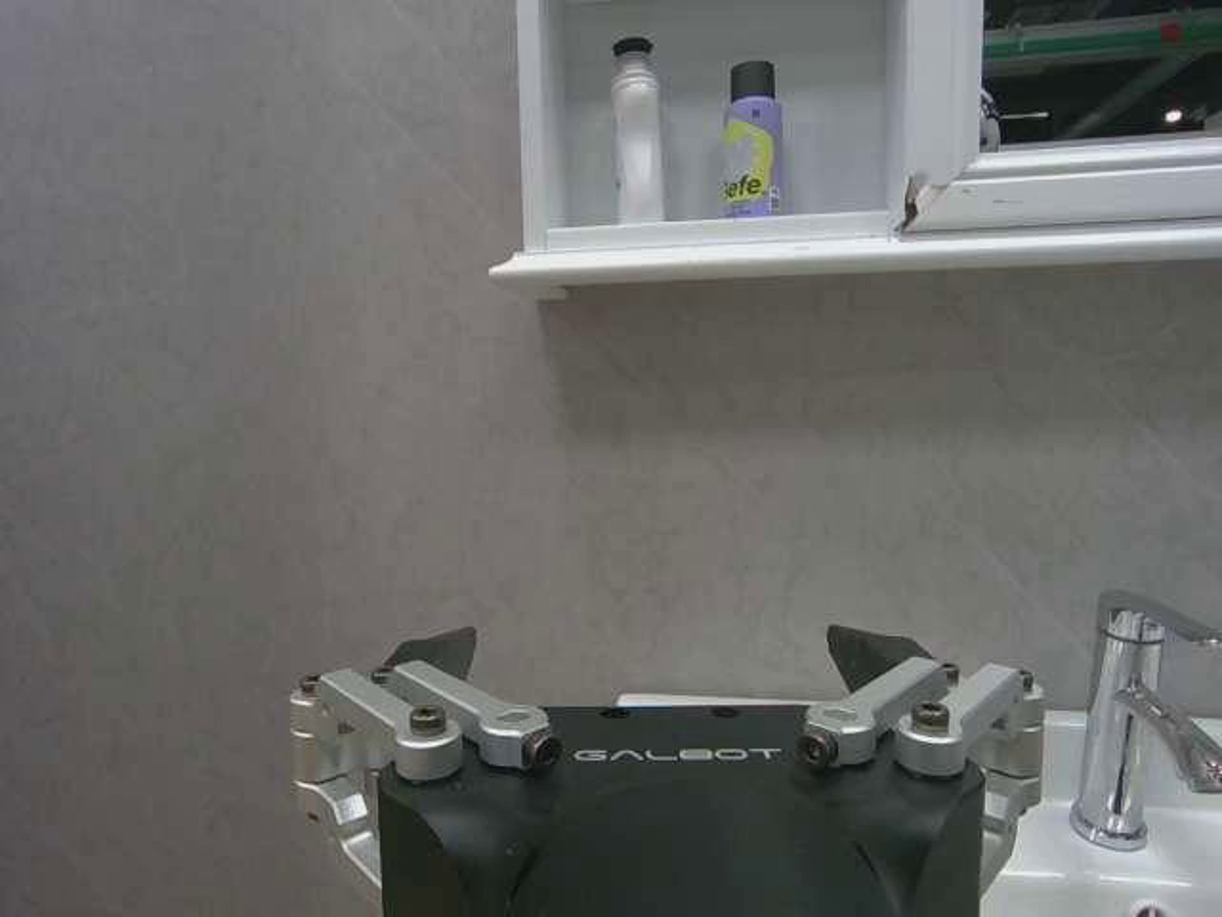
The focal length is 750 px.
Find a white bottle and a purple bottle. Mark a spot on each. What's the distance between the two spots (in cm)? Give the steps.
White bottle: pixel (634, 86), depth ≈ 54.9 cm
Purple bottle: pixel (753, 134), depth ≈ 53.3 cm
Difference across the image ≈ 9.4 cm
Depth difference = 54.9 − 53.3 = 1.6 cm
Straight-line distance = √(difference across the image² + depth difference²) = √(9.4² + 1.6²) = 9.5 cm
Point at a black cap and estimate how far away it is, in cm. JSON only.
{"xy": [753, 77], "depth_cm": 53.3}
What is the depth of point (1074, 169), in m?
0.484
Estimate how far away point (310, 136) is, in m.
0.652
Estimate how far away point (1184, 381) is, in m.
0.587
